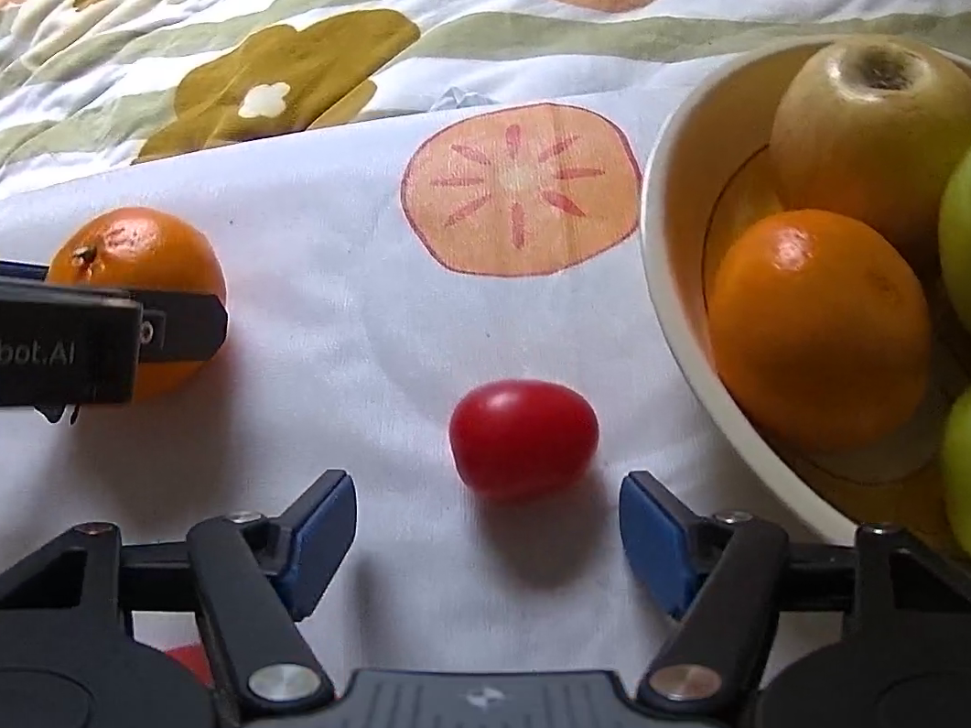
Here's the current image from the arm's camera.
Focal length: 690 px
[request] Sweeping the gripper from the image's right edge toward its left edge, which object does it meet first, the small red tomato located at 523,439 or the yellow apple?
[reply] The yellow apple.
[request] Which of the orange located at 143,255 or the yellow apple could be slid right, as the camera sees it, without getting any closer to the other?
[reply] The yellow apple.
[request] Sweeping your eyes across the image from left to right, which do you reach first, the orange located at 143,255 or the small red tomato located at 523,439?
[reply] The orange.
[request] Counting pixel rows from the top of the image, which of the small red tomato located at 523,439 or the yellow apple has the lower row index?
[reply] The yellow apple.
[request] Suppose the cream bowl located at 674,274 and a cup placed at the exact middle of the image trade positions. Which way does the cream bowl located at 674,274 travel, right or left?
[reply] Left.
[request] Cutting away the image from the bottom up, is the yellow apple gone before the orange located at 143,255?
[reply] No.
